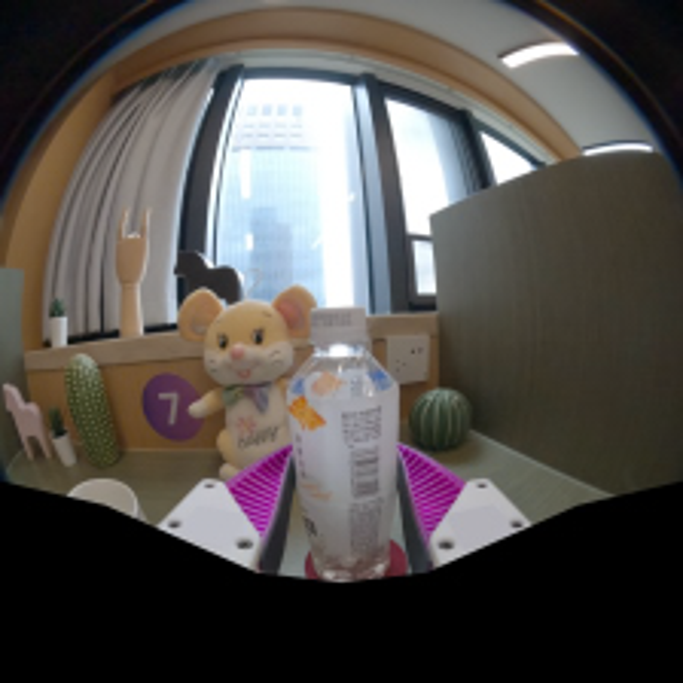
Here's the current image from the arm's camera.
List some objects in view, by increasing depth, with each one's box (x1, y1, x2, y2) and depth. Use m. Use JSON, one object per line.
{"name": "yellow mouse plush toy", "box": [177, 287, 317, 479], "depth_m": 0.294}
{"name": "round green cactus", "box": [409, 387, 473, 451], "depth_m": 0.350}
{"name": "wooden hand model", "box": [116, 210, 149, 338], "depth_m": 0.386}
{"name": "white wall socket", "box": [387, 335, 430, 384], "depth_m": 0.466}

